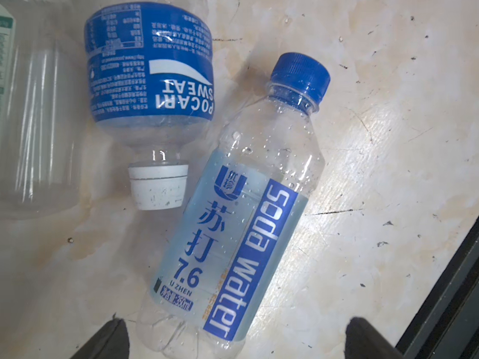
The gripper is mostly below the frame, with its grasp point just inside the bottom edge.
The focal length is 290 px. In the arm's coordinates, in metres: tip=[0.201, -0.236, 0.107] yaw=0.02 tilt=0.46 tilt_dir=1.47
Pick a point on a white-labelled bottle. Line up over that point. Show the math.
White-labelled bottle: pixel (3, 116)
Where the gripper would land: (225, 287)
Offset right in the picture ~ -0.096 m
Offset up in the picture ~ 0.074 m
Picture right, in the arm's axes = (cos(yaw), sin(yaw)) = (cos(0.02), sin(0.02)) = (1.000, 0.020)
Picture up, in the arm's axes = (-sin(yaw), cos(yaw)) = (-0.020, 1.000)
Move = offset right * picture right + offset up * picture up = -0.096 * (1.000, 0.020) + 0.074 * (-0.020, 1.000) = (-0.097, 0.072) m
Goal = tip + move = (0.201, -0.236) + (-0.097, 0.072) = (0.104, -0.164) m
Length of the move = sqrt((-0.097)**2 + 0.072**2) = 0.121 m
Lined up already (within 0.02 m)? 0.121 >= 0.02, so no
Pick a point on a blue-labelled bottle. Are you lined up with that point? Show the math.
Blue-labelled bottle: pixel (264, 168)
Where the gripper would land: (225, 287)
Offset right in the picture ~ 0.019 m
Offset up in the picture ~ 0.054 m
Picture right, in the arm's axes = (cos(yaw), sin(yaw)) = (cos(0.02), sin(0.02)) = (1.000, 0.020)
Picture up, in the arm's axes = (-sin(yaw), cos(yaw)) = (-0.020, 1.000)
Move = offset right * picture right + offset up * picture up = 0.019 * (1.000, 0.020) + 0.054 * (-0.020, 1.000) = (0.018, 0.054) m
Goal = tip + move = (0.201, -0.236) + (0.018, 0.054) = (0.219, -0.182) m
Length of the move = sqrt(0.018**2 + 0.054**2) = 0.057 m
Lined up (within 0.02 m)? 0.057 >= 0.02, so no
